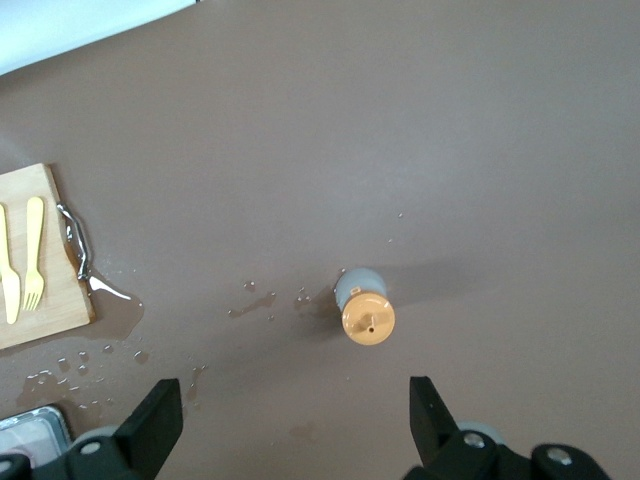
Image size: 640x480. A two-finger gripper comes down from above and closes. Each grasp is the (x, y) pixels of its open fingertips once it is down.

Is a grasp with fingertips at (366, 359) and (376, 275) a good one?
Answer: Yes

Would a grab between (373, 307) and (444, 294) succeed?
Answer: No

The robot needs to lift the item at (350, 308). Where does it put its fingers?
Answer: [[332, 326], [402, 306]]

